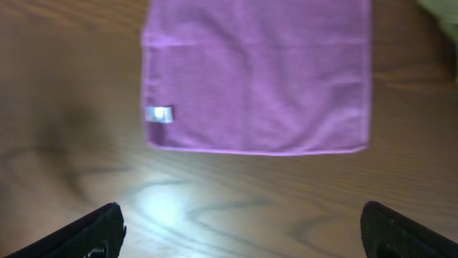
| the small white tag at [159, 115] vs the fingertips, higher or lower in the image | higher |
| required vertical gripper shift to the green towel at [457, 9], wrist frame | 0.080 metres up |
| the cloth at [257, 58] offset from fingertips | 0.023 metres right, 0.022 metres up, 0.264 metres forward |
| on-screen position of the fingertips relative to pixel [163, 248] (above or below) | above |
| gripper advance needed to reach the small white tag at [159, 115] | 0.248 metres |
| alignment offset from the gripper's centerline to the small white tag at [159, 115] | 0.112 metres left, 0.052 metres down |
